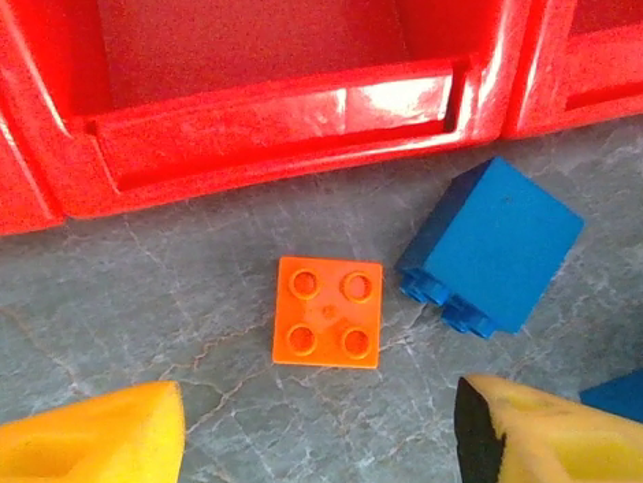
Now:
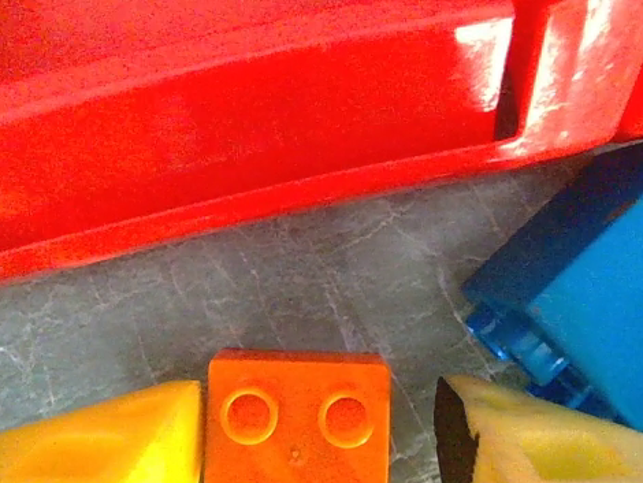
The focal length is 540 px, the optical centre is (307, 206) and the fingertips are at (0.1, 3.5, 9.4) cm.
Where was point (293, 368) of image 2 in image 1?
[329, 262]
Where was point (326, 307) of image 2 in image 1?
[344, 235]
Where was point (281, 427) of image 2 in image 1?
[322, 290]
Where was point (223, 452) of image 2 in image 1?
[290, 303]
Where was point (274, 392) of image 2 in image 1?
[318, 271]
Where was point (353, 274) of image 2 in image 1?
[361, 217]
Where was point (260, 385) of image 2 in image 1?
[311, 267]
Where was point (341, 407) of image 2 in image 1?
[355, 280]
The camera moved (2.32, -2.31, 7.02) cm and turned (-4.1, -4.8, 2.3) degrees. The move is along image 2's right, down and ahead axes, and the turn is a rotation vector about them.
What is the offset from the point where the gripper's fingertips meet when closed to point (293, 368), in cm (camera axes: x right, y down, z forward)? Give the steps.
Same point in image 1: (329, 262)
Lens distortion: small
Without the rotation = (329, 262) rotated by (4.1, 4.8, -2.3) degrees = (376, 222)
Parallax in y = 222 - 368 = -146 px
Pixels from centre = 222 - 206 = 16 px
Depth = (focal length · move down - pixels from centre · move ahead) / parallax = (540 · (-2.31) - 16 · 7.02) / (-146) = (-1247.4 - 112.32) / (-146) = -1359.72 / (-146) = 9.3 cm
Right of the camera = (x - centre x) · depth / focal length = (293 - 307) · 9.3 / 540 = -0.2 cm
Down from the camera = (y - centre y) · depth / focal length = (368 - 206) · 9.3 / 540 = 2.8 cm
Offset = (right, down, depth) - fingertips = (-0.2, 2.8, 9.3) - (0.1, 3.5, 9.4) = (-0.3, -0.7, -0.1) cm
Would the fingertips close on that exact spot? yes
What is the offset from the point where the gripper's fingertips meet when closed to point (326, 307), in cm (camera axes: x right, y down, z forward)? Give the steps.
Same point in image 1: (344, 235)
Lens distortion: small
Without the rotation = (344, 235) rotated by (4.1, 4.8, -2.3) degrees = (390, 194)
Parallax in y = 194 - 307 = -113 px
Pixels from centre = 194 - 206 = -12 px
Depth = (focal length · move down - pixels from centre · move ahead) / parallax = (540 · (-2.31) - (-12) · 7.02) / (-113) = (-1247.4 - (-84.24)) / (-113) = -1163.16 / (-113) = 10.3 cm
Right of the camera = (x - centre x) · depth / focal length = (326 - 307) · 10.3 / 540 = 0.4 cm
Down from the camera = (y - centre y) · depth / focal length = (307 - 206) · 10.3 / 540 = 1.9 cm
Offset = (right, down, depth) - fingertips = (0.4, 1.9, 10.3) - (0.1, 3.5, 9.4) = (0.3, -1.6, 0.9) cm
Would the fingertips close on that exact spot? no
